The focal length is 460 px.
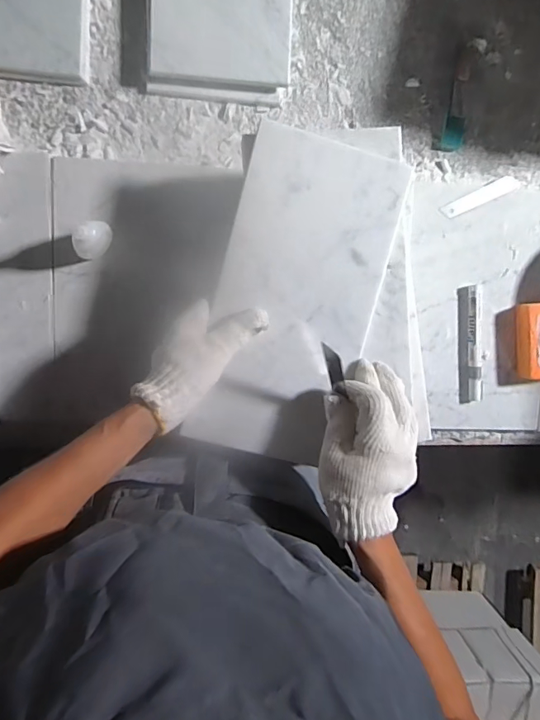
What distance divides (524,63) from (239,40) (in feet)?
1.13

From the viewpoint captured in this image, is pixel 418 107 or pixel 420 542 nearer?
pixel 418 107

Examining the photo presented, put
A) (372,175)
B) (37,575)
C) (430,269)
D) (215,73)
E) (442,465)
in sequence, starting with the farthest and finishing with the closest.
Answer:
(442,465), (430,269), (215,73), (372,175), (37,575)

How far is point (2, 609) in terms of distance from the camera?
26.8 cm

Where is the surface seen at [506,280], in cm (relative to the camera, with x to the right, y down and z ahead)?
(29.3, -9.9, 57.1)

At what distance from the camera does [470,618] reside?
1.22 metres

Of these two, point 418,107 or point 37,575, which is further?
point 418,107

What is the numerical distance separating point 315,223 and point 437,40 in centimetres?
32.2

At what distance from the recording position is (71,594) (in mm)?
258

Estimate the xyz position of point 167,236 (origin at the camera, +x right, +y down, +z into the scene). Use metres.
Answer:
(-0.123, -0.148, 0.553)

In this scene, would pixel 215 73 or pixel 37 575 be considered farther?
pixel 215 73

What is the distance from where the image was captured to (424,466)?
4.804ft

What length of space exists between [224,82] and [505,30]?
34.8 cm

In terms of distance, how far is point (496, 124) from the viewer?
0.57 meters

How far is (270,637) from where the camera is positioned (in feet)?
0.80

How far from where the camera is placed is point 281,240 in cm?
42.8

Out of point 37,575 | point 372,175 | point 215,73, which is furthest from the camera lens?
point 215,73

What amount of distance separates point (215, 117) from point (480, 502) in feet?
4.58

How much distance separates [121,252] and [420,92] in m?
0.40

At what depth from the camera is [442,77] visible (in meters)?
0.55

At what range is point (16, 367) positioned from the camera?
538mm

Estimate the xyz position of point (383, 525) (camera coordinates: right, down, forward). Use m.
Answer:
(0.098, 0.143, 0.397)

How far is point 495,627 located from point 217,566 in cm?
123.9
